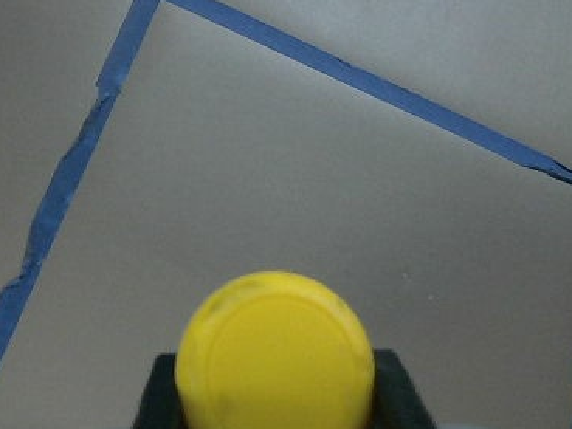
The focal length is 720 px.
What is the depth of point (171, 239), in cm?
28.2
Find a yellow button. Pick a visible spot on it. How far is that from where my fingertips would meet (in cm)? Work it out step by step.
Where the fingertips would meet: at (272, 397), depth ≈ 16.0 cm
Yellow button: at (275, 356), depth ≈ 14.2 cm
Ahead = object depth - fingertip depth = 14.2 - 16.0 = -1.8 cm
Right of the fingertips ≈ -0.1 cm
Down from the fingertips ≈ -1.5 cm
Distance = sqrt(ahead^2 + right^2 + down^2) = sqrt((-1.8)^2 + (-0.1)^2 + (-1.5)^2) = 2.3 cm
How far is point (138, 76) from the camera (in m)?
0.293
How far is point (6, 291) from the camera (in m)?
0.261
